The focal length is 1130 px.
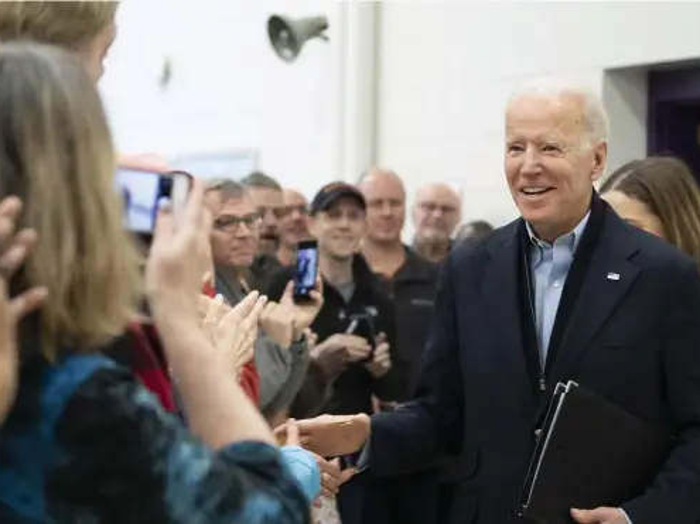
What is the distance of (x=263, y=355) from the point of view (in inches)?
97.3

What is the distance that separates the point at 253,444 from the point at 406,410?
3.76ft

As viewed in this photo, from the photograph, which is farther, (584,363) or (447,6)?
(447,6)

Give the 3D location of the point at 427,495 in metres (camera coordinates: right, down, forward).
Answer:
(0.20, 0.61, 2.97)

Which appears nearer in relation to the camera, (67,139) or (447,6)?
(67,139)

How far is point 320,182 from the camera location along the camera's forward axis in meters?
6.17

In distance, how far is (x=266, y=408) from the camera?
2.49 meters

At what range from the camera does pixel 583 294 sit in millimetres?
2008

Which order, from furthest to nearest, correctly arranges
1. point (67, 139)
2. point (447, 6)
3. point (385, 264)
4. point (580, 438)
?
1. point (447, 6)
2. point (385, 264)
3. point (580, 438)
4. point (67, 139)

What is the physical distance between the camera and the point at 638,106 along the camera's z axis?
492 cm

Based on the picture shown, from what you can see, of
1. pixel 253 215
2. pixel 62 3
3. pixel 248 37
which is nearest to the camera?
pixel 62 3

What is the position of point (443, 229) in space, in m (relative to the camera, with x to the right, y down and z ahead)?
(0.42, -0.15, 5.06)

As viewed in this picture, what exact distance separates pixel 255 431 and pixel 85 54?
1.63 ft

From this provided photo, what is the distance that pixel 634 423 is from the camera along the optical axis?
1892 mm

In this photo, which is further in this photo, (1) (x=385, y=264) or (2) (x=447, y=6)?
(2) (x=447, y=6)

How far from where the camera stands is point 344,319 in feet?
12.2

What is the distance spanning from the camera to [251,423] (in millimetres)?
1074

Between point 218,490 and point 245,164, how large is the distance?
5.74m

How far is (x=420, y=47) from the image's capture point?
5.70m

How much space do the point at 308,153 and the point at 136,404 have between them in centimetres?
534

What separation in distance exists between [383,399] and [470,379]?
1666 mm

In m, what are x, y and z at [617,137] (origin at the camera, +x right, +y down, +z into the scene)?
(1.14, -0.53, 4.88)

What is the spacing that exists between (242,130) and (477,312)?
4.75 m
